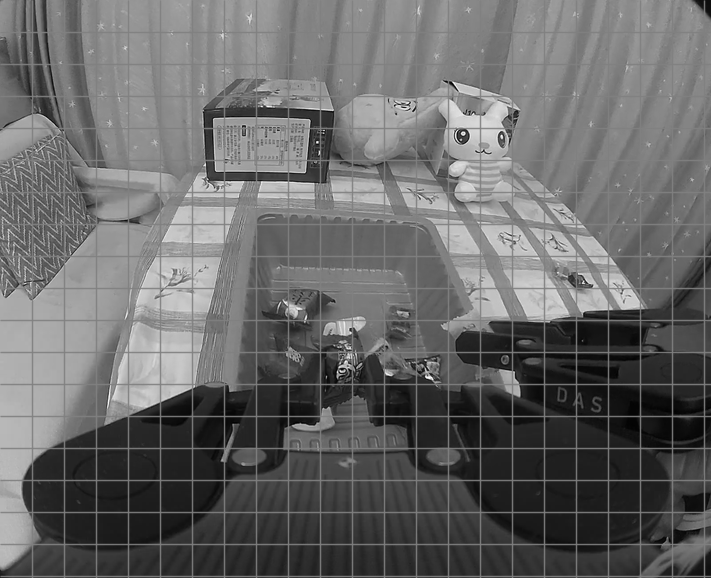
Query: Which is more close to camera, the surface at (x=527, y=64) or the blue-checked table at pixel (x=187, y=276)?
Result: The blue-checked table at pixel (x=187, y=276) is closer to the camera.
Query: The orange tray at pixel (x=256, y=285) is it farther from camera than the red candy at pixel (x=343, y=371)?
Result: Yes.
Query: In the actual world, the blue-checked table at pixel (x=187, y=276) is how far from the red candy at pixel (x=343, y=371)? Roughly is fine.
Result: My estimate is 28cm.
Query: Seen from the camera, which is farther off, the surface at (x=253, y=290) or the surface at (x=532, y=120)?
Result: The surface at (x=532, y=120) is farther.
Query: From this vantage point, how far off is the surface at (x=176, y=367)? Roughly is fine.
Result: That's 27cm.
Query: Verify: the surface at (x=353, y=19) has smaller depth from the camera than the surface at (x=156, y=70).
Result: Yes.
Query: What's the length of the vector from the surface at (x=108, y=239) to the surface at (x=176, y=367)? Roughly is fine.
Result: It comes to 85cm.
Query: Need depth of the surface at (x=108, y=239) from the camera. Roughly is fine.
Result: Close to 84cm.
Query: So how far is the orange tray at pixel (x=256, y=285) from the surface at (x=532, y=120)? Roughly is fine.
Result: It's about 85cm.
